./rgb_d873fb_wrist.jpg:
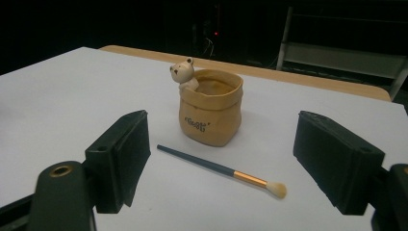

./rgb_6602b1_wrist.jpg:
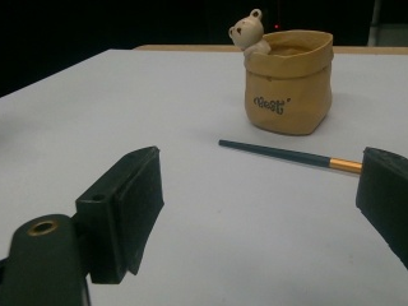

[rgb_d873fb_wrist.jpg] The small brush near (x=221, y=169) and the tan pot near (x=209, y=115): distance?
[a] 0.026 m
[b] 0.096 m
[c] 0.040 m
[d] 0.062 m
[d] 0.062 m

